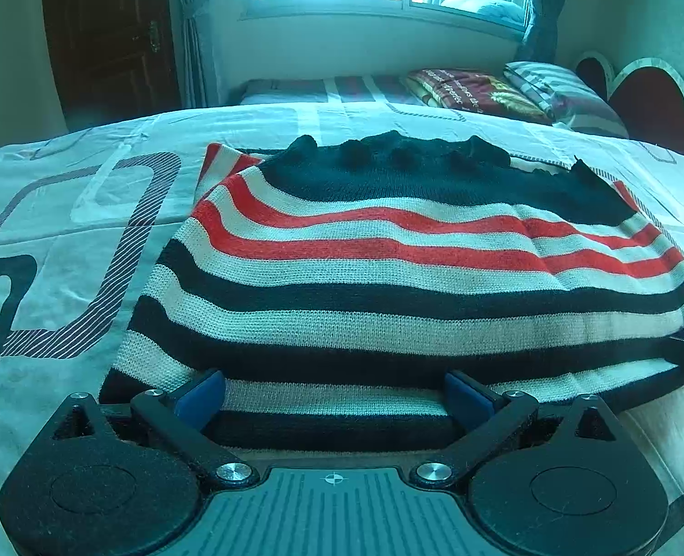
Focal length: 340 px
In this photo, does the knitted sweater located at (380,268) lie less than 0.2 m from the point the shot was taken from?
Yes.
Is the camera more than 0.6 m away from the dark door located at (111,44)?
Yes.
what depth is the folded maroon blanket located at (472,92) at
Answer in m. Digits only.
1.142
camera to the spot at pixel (384,307) longer than camera to the striped pillow located at (558,90)?
No.
From where this photo was taken, how far away is the spot at pixel (312,524) (m)? Digits only.
0.046
